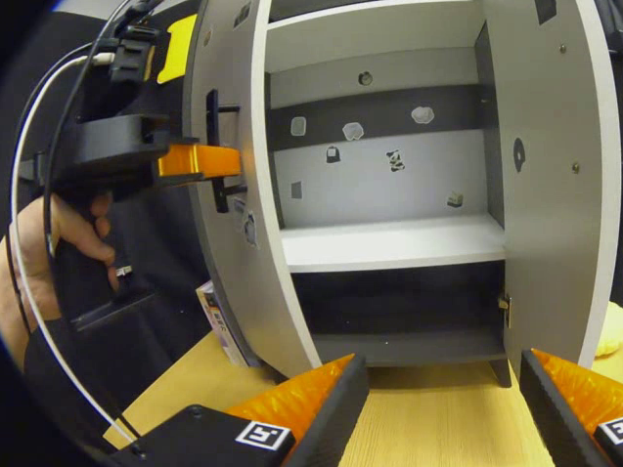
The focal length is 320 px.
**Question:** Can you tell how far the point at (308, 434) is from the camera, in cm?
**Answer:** 8.4 cm

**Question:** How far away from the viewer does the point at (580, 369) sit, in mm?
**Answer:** 80 mm

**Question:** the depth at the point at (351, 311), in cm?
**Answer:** 68.6 cm

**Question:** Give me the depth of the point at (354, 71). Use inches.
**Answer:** 23.8 in

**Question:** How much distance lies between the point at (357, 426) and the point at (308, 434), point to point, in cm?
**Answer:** 49.7 cm

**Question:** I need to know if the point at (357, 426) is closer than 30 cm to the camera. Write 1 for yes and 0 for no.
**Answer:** 0

